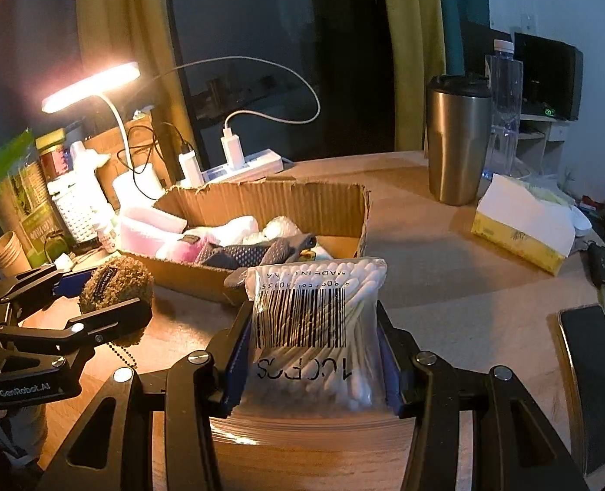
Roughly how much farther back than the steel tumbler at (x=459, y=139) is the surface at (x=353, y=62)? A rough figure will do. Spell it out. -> Fifty-one centimetres.
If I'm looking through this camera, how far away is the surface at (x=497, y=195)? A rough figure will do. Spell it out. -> Twenty-three centimetres.
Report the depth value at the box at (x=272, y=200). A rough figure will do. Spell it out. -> Thirty centimetres.
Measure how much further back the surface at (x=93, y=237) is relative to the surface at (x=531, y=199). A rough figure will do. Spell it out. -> Nineteen centimetres.
